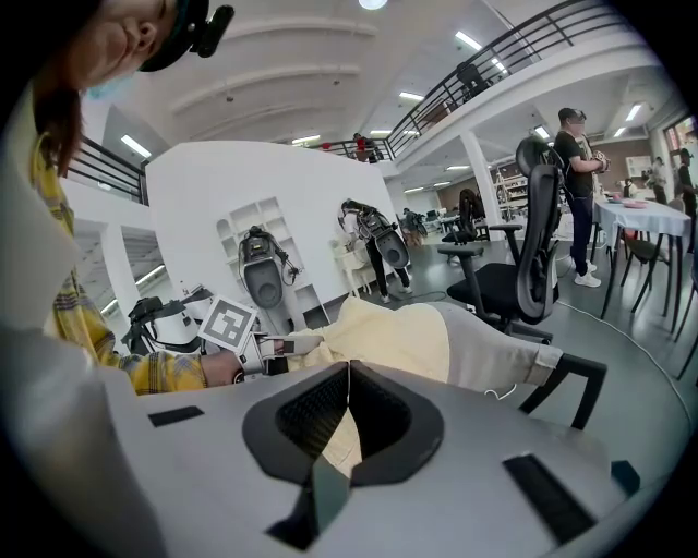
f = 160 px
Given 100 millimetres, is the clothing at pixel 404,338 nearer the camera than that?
No

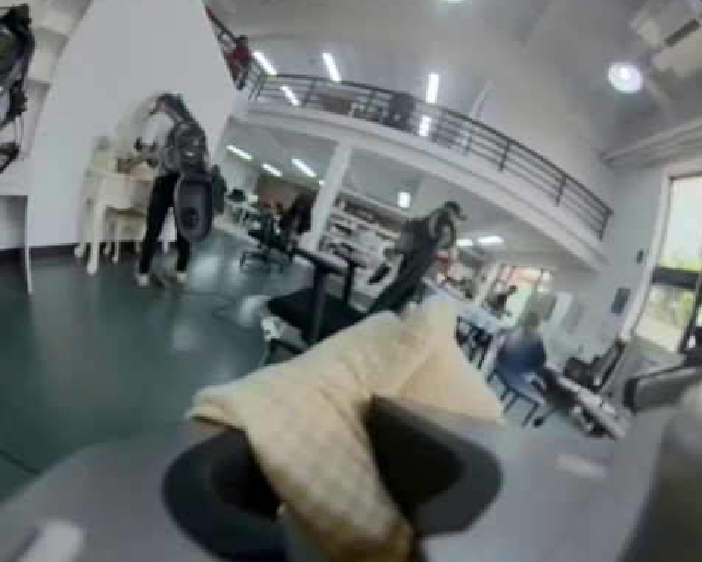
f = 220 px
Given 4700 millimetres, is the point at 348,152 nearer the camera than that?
Yes

